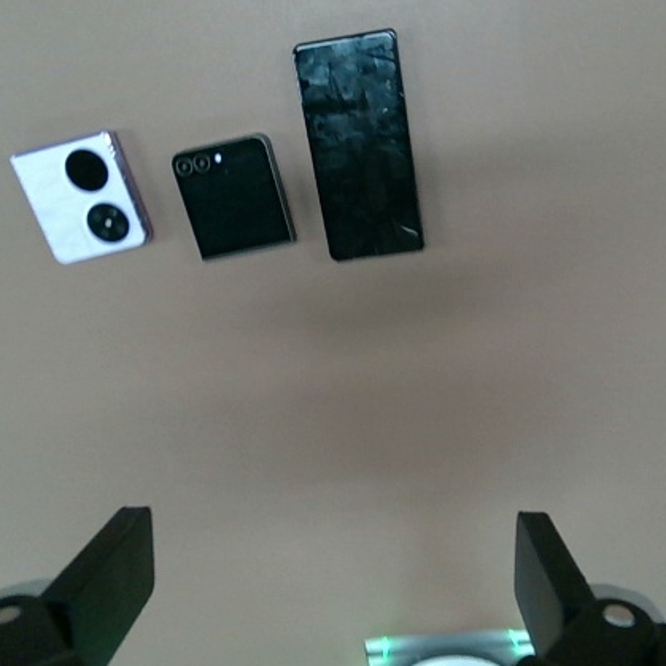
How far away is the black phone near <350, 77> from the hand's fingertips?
33.0 cm
